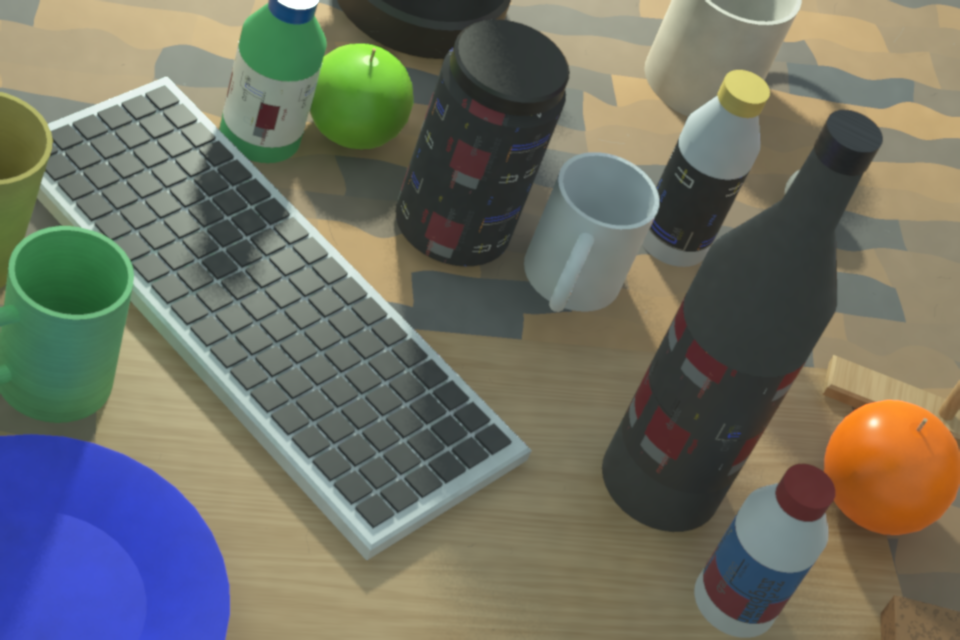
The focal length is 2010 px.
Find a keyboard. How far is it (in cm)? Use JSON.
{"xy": [276, 318], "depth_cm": 120.2}
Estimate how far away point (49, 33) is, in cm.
133.4
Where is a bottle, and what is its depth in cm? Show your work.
Pixel: (274, 80)
Endpoints: (233, 68), (315, 87)
Size in pixels = sqrt((315 - 233)^2 + (87 - 68)^2) = 84 px
Physical size: about 5.3 cm
Depth = focal length * physical size / size in pixels = 2010 * 5.3 / 84 = 126.8 cm
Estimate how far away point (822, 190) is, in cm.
101.5
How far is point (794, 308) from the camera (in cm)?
105.5
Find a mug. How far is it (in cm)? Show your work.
Pixel: (583, 245)
Endpoints: (542, 215), (636, 255)
Size in pixels = sqrt((636 - 542)^2 + (255 - 215)^2) = 102 px
Physical size: about 6.4 cm
Depth = focal length * physical size / size in pixels = 2010 * 6.4 / 102 = 126.1 cm
